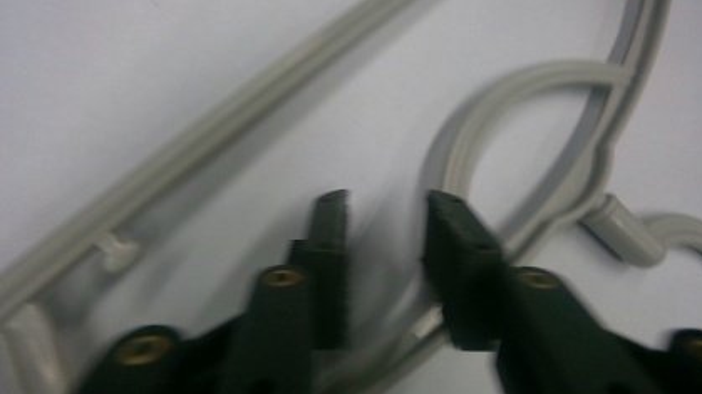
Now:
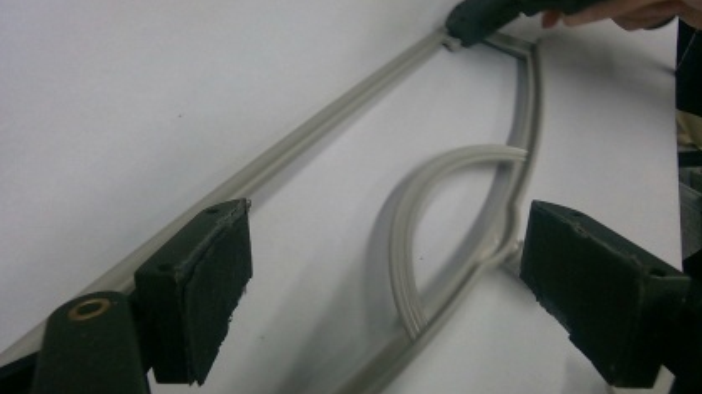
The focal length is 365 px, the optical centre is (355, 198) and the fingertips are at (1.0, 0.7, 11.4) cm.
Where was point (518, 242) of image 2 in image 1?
[605, 195]
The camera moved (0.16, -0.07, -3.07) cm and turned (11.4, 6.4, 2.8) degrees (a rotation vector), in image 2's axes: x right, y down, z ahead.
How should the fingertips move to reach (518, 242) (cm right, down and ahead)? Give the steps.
Match in image 1: (605, 195)
Lens distortion: small
With the camera's turn undone = (605, 195) rotated by (-11.4, -6.4, -2.8) degrees = (553, 256)
Parallax in x = 553 − 518 = 35 px
Pixels from centre = 553 − 355 = 198 px
Depth = (focal length × move right − pixels from centre × move ahead) ÷ parallax = (365 × 0.16 − 198 × (-3.07)) ÷ 35 = (58.4 − (-607.86)) ÷ 35 = 666.26 ÷ 35 = 19.0 cm
Right of the camera = (x − centre x) × depth ÷ focal length = (518 − 355) × 19.0 ÷ 365 = 8.5 cm
Down from the camera = (y − centre y) × depth ÷ focal length = (242 − 198) × 19.0 ÷ 365 = 2.3 cm
From the fingertips = (right, down, depth) − fingertips = (8.5, 2.3, 19.0) − (1.0, 0.7, 11.4) = (7.5, 1.6, 7.6) cm
If I closed now, would that point be between the fingertips? no
